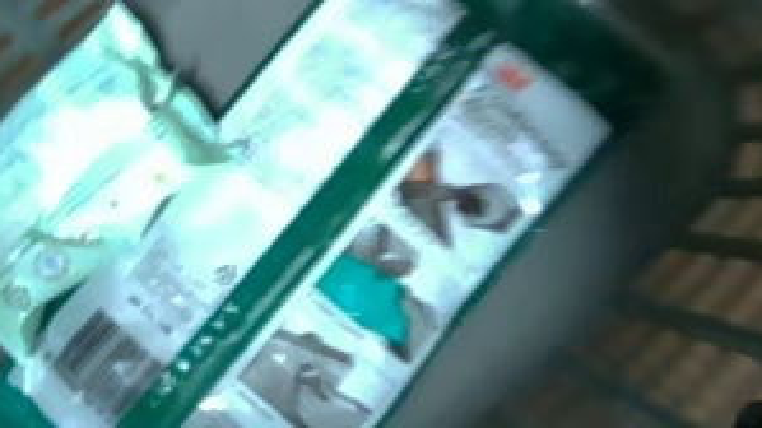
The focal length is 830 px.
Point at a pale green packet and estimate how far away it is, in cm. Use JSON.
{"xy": [42, 202], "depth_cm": 32.5}
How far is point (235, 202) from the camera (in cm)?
34.0
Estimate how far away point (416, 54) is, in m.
0.35
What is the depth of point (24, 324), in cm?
32.8
